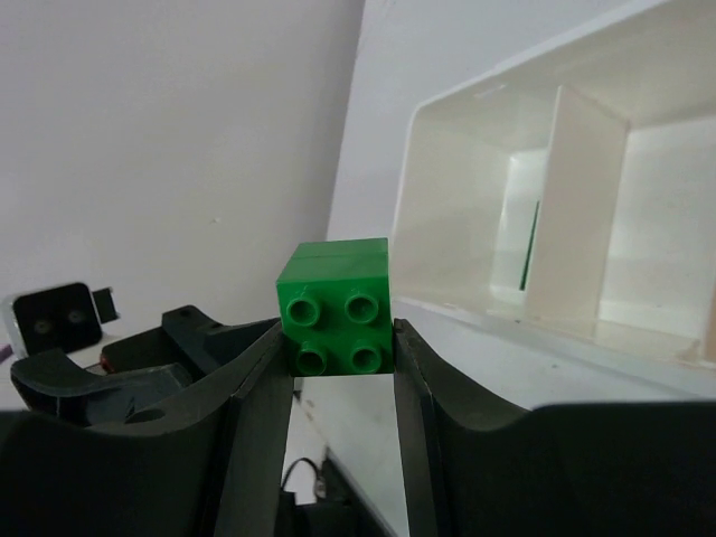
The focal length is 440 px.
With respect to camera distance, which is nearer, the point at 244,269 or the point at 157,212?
the point at 157,212

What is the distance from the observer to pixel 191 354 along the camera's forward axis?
0.251 meters

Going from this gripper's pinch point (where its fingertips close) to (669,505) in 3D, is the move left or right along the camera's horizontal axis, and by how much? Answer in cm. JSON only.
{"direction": "right", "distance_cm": 2.6}

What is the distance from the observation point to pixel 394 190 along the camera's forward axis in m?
0.522

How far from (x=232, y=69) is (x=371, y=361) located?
0.669 m

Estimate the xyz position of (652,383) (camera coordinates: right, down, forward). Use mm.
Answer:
(158, 60, 236)

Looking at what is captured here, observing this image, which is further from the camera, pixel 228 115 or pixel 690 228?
pixel 228 115

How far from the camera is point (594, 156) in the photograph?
0.811 ft

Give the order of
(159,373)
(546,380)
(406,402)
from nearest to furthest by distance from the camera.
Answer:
(406,402) → (159,373) → (546,380)

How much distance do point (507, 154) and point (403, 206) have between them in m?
0.099

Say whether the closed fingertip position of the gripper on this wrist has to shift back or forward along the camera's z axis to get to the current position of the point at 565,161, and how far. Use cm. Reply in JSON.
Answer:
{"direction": "forward", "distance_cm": 8.8}

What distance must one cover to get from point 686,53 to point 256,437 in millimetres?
225

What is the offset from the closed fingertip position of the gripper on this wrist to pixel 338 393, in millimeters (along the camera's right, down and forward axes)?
(-24, 144, 444)

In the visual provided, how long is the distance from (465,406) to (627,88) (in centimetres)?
22.2

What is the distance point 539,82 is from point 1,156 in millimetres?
648

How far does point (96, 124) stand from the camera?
0.605 m

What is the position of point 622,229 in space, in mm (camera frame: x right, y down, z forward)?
(153, -24, 256)

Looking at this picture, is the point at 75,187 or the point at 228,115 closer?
the point at 75,187

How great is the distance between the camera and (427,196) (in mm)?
328

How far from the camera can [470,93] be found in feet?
0.899

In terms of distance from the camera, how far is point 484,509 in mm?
50

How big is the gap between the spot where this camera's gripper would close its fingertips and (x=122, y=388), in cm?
10.3

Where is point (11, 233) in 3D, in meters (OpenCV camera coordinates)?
(-0.459, -0.050, 0.575)

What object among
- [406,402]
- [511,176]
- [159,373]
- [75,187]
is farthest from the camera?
[75,187]

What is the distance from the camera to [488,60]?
0.394m

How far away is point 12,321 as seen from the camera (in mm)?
249

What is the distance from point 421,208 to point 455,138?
0.060 metres
